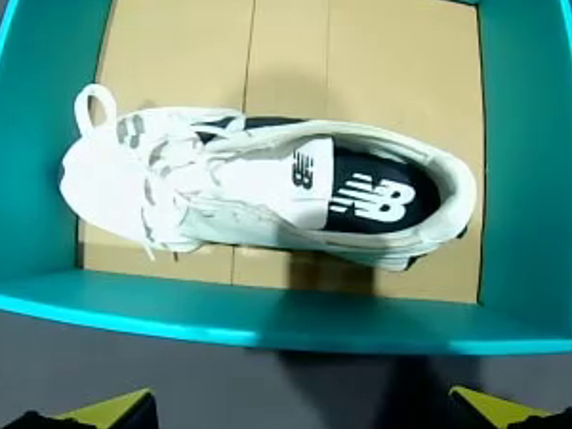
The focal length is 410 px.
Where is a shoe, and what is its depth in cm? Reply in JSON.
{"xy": [176, 180], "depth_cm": 23.2}
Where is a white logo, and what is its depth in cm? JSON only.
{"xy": [380, 203], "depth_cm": 27.4}
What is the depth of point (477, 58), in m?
0.319
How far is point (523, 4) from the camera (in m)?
0.234
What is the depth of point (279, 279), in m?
0.324
